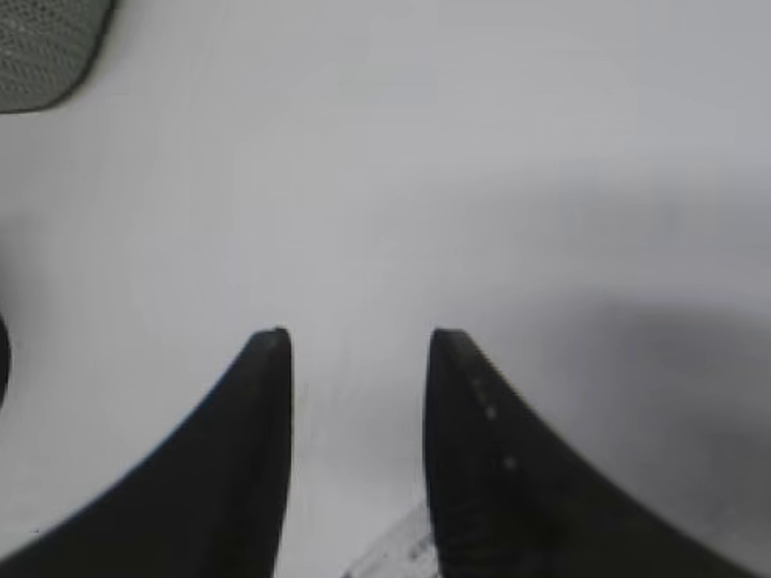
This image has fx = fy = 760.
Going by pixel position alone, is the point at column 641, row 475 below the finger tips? yes
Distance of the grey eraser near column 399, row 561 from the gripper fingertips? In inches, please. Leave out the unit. 4.6
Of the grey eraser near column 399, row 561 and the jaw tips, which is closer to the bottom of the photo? the grey eraser near column 399, row 561
